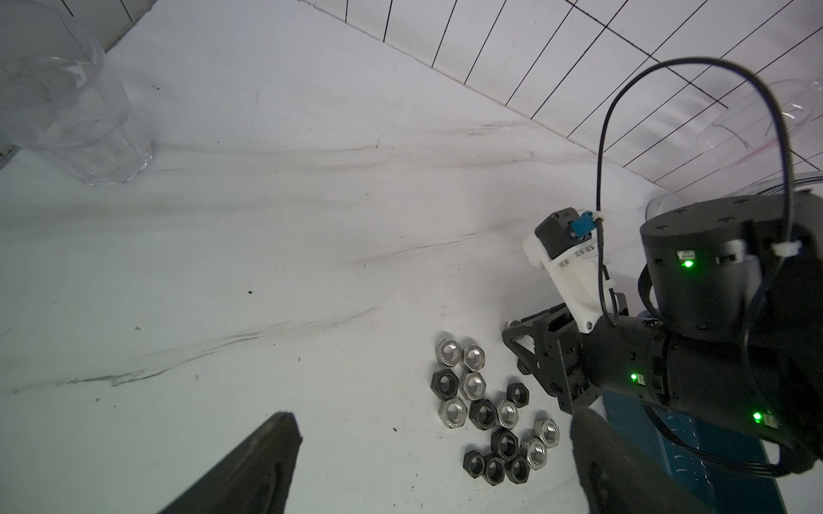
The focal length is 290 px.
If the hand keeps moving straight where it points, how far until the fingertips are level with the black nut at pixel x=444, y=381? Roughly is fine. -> about 14 centimetres
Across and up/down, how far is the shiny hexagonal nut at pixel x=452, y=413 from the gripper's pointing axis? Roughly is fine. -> right by 3 centimetres, down by 16 centimetres
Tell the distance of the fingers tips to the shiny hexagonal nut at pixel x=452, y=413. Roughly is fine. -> about 20 centimetres
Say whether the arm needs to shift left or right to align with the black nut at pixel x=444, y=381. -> right
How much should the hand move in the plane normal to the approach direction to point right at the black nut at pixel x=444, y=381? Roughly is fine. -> right by 2 centimetres, down by 14 centimetres
